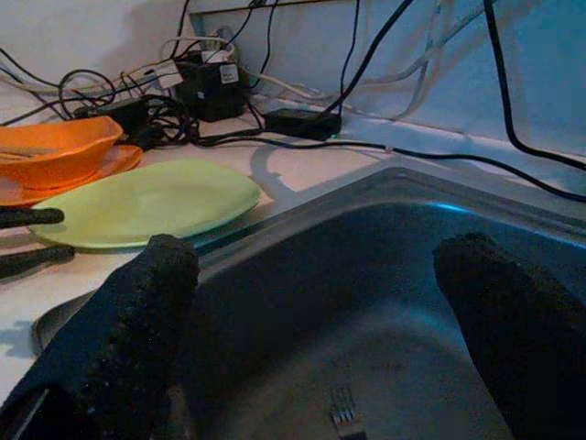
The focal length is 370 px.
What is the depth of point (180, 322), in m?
0.084
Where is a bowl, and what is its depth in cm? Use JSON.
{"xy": [59, 170], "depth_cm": 45.7}
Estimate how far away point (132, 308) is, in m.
0.065
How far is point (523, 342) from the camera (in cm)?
7.1
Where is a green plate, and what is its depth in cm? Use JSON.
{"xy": [181, 199], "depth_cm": 42.8}
